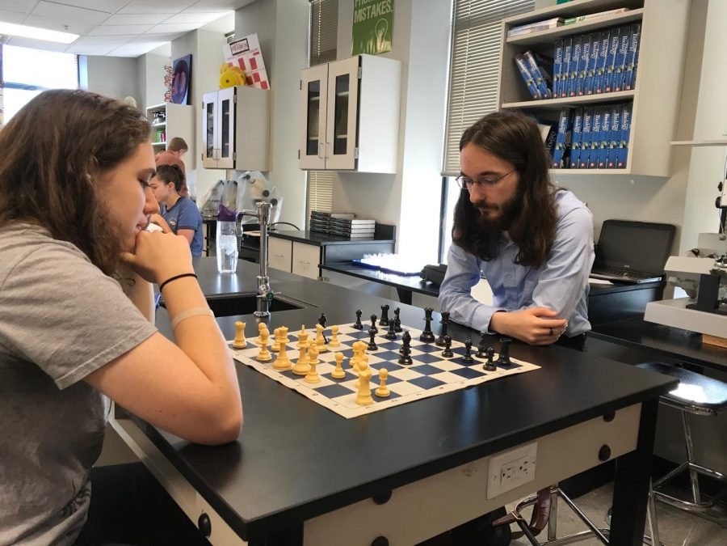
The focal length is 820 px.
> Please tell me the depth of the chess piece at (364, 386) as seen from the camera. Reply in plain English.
About 1.55 m.
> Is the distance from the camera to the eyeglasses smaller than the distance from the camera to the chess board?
Nope.
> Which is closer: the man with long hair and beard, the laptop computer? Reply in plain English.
That's the man with long hair and beard.
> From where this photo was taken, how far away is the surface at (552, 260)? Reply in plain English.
2.11 m from the camera.
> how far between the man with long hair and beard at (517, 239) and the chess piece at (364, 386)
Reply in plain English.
My estimate is 0.77 m.
